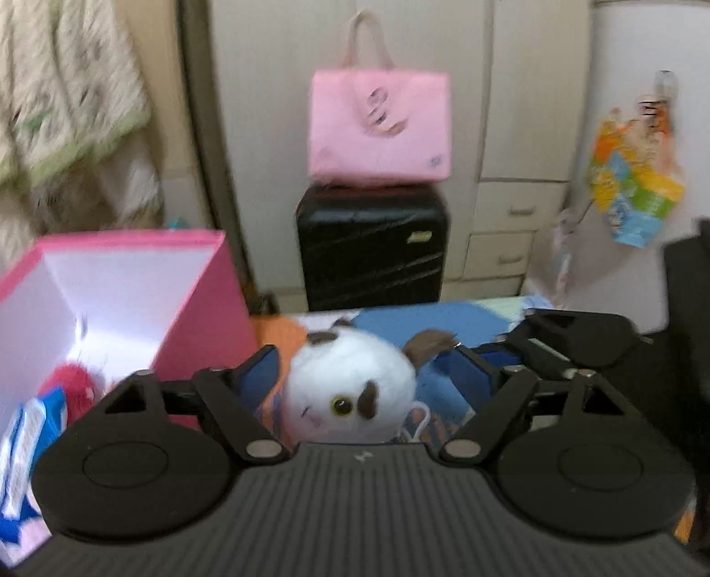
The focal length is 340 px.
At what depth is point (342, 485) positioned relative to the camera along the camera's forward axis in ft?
0.171

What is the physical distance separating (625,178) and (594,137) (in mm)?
302

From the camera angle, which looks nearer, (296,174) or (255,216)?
(296,174)

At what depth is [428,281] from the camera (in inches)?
31.58

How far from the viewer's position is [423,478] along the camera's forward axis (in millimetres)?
54

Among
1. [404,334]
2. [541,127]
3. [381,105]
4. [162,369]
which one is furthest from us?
[541,127]

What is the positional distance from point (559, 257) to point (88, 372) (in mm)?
1100

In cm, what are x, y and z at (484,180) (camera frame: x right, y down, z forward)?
(36.7, -30.4, 88.0)

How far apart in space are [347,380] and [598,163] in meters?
0.830

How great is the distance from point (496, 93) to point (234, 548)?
37.28 inches

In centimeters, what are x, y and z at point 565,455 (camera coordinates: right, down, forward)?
(4.2, 3.5, 5.3)

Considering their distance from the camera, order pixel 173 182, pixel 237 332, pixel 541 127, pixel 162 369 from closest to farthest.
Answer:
1. pixel 162 369
2. pixel 237 332
3. pixel 541 127
4. pixel 173 182

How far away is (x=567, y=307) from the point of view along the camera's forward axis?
95.6cm

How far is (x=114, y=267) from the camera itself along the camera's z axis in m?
0.189

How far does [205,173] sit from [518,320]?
628mm

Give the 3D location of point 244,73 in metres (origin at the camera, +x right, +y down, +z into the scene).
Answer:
(-0.270, -0.510, 0.662)

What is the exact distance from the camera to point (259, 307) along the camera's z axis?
3.438ft

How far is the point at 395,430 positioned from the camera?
16.4 cm

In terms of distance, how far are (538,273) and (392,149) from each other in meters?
0.682

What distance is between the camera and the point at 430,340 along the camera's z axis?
242 mm

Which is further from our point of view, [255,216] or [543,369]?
[255,216]

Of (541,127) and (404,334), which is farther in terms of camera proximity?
(541,127)

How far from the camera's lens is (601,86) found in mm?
628
